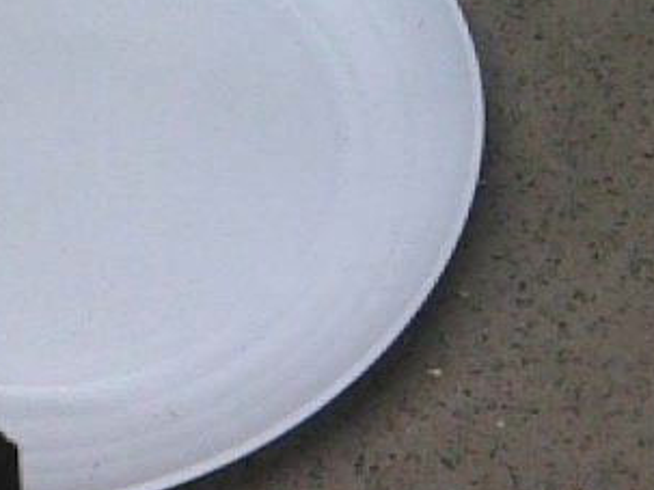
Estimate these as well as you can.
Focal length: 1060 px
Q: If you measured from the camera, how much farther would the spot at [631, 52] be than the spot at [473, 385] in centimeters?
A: Approx. 5.7 cm.
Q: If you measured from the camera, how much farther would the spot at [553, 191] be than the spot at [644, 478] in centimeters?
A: Approx. 4.1 cm.
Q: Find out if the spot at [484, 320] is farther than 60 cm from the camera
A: Nope.
